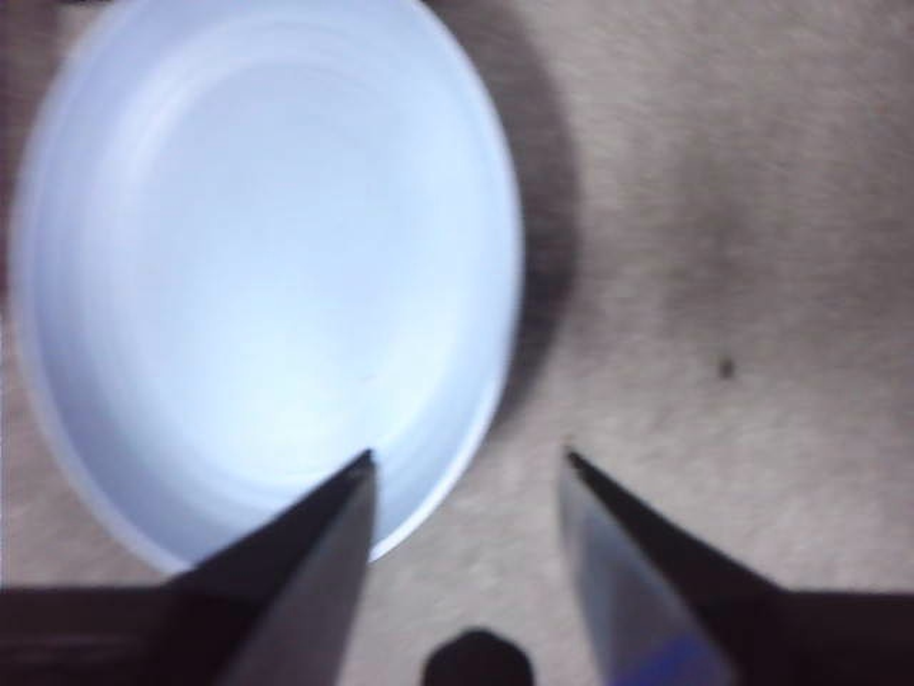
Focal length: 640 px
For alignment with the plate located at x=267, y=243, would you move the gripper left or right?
left

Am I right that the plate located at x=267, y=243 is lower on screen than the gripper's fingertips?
no

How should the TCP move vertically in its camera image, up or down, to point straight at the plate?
up

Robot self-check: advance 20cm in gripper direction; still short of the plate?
no

